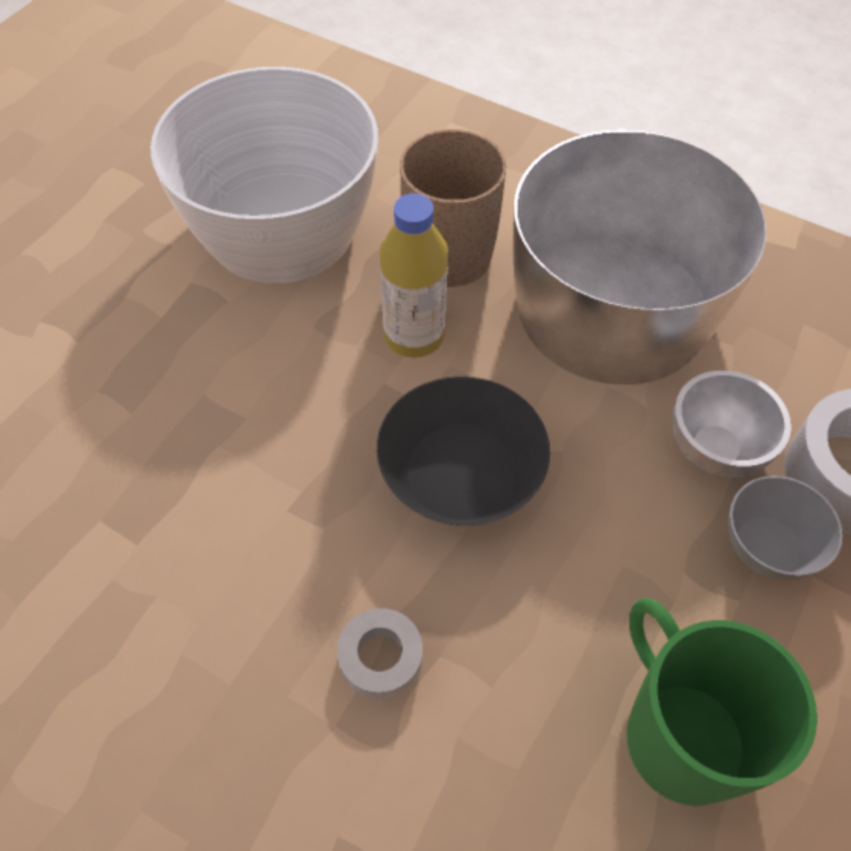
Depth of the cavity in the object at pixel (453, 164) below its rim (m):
0.106
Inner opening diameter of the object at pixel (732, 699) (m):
0.088
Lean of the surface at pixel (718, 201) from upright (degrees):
4
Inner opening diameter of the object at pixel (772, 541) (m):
0.078
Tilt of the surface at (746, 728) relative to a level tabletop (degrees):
84
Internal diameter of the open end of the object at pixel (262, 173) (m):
0.190
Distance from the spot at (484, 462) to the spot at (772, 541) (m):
0.233
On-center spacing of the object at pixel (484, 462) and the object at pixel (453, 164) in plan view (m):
0.239
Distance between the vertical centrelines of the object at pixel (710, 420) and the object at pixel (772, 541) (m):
0.094
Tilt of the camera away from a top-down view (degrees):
32
